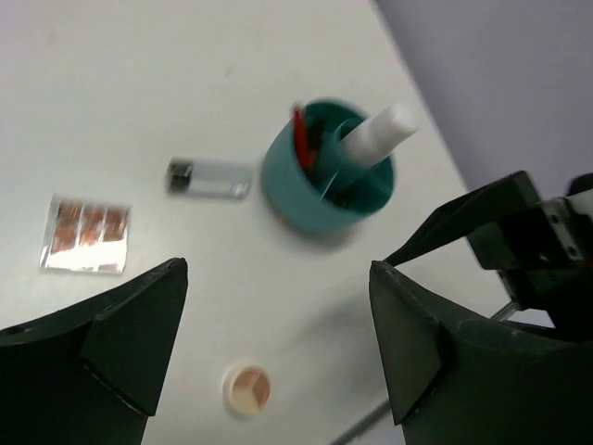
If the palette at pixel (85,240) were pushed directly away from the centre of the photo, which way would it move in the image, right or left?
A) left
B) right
A

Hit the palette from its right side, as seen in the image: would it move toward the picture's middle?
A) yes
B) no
B

